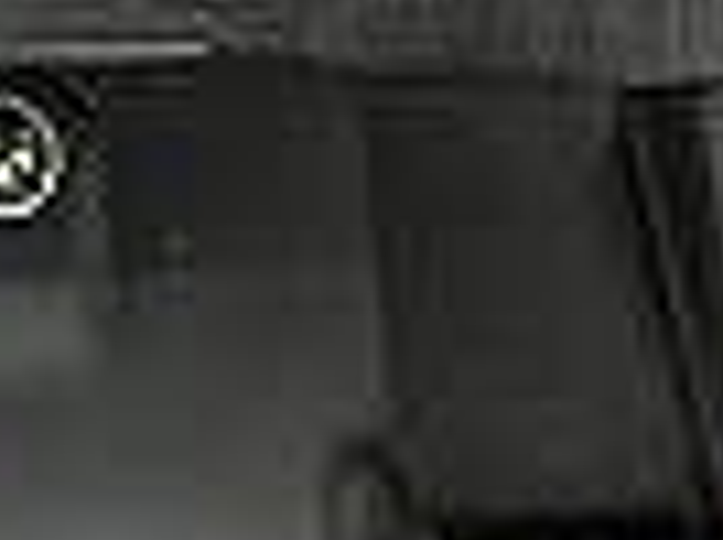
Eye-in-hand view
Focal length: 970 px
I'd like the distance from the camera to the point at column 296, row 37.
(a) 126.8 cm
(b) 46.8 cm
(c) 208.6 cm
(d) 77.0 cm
d

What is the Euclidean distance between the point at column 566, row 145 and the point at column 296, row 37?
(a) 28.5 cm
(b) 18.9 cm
a

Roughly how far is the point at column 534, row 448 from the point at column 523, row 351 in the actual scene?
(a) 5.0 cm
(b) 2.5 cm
a

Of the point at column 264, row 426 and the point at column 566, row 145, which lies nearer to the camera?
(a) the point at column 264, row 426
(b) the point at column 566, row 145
a

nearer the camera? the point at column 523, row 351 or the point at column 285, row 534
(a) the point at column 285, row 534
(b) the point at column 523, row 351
a

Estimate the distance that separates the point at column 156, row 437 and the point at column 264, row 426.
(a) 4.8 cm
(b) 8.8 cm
a

